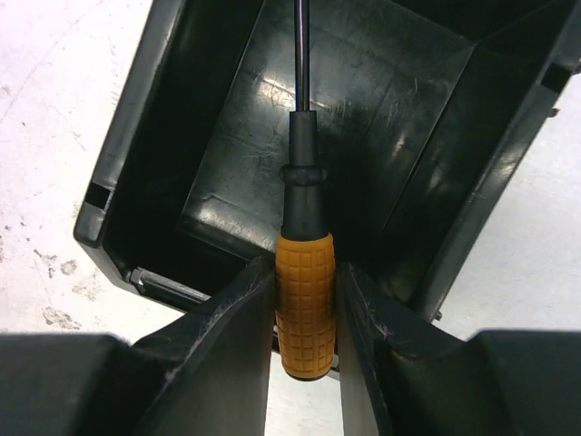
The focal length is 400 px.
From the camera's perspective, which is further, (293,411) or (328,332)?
(293,411)

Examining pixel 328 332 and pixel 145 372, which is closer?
pixel 145 372

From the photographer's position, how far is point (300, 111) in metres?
0.126

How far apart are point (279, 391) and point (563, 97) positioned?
214 mm

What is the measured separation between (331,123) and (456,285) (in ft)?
0.352

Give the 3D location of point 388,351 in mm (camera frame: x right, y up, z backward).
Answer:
(15, -21, -61)

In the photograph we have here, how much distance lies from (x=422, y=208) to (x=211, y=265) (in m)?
0.101

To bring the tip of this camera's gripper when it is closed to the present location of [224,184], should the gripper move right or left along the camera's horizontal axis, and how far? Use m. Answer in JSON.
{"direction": "left", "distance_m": 0.038}

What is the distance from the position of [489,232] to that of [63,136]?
223 millimetres

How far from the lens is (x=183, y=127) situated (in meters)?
0.154

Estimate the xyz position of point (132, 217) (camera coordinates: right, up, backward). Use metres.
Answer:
(-0.057, 0.000, -0.146)

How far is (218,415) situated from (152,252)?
0.123 m

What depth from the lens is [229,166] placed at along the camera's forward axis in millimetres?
198

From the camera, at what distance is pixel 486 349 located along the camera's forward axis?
0.104ft

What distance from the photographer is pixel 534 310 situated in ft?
0.671

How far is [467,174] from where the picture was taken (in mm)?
129

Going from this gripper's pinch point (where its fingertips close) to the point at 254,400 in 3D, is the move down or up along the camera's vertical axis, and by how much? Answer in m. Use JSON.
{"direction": "down", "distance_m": 0.025}

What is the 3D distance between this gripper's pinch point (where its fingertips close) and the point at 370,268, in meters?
0.061

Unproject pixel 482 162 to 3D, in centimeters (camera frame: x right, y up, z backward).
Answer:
(6.1, 1.8, -12.1)

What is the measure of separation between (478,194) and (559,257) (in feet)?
0.389

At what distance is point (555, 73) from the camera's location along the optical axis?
4.19 inches

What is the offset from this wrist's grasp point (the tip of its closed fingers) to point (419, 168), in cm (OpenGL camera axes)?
(5.7, 4.2, -3.9)

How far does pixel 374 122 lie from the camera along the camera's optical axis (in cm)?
18.8

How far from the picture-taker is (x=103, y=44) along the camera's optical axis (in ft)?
0.630

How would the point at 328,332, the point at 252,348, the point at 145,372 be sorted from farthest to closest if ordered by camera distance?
the point at 328,332 > the point at 252,348 > the point at 145,372

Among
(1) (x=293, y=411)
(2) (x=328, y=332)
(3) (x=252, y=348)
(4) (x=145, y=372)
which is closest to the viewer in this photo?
(4) (x=145, y=372)
